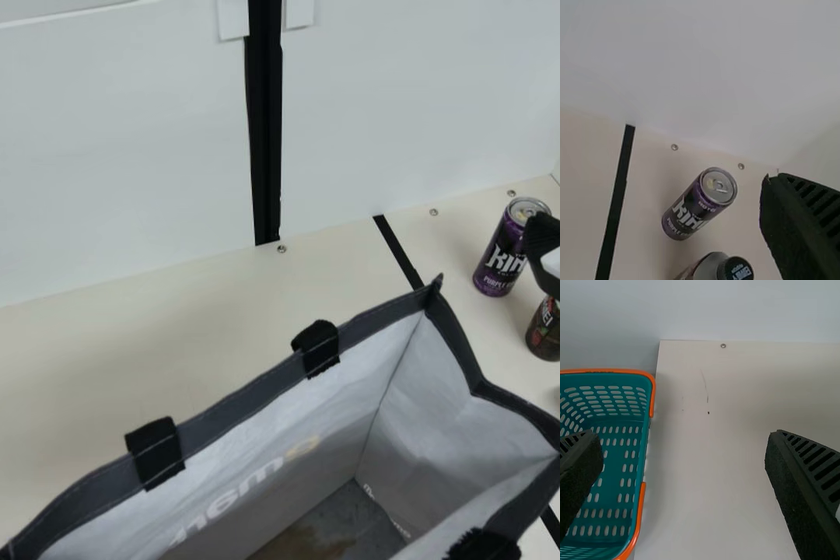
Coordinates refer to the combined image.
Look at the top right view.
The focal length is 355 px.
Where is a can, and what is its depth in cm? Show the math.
Location: (693, 209)
Opposite edges: (685, 191), (712, 218)
Size in pixels = √((712 - 685)² + (218 - 191)²) = 38 px
True size ≈ 5.1 cm
Distance from the camera = focal length × true size / size in pixels = 355 × 5.1 / 38 = 47.6 cm
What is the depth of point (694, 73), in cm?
53.8
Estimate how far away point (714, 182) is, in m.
0.471
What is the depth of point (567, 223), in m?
0.531
